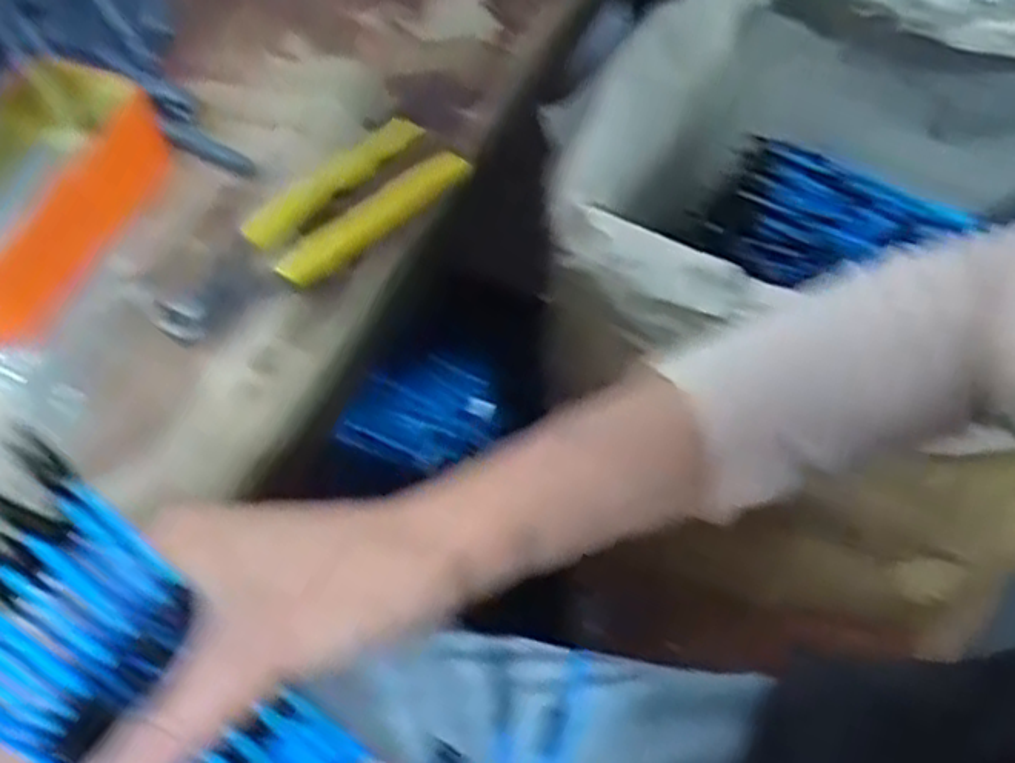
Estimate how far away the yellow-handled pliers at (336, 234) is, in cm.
49.3
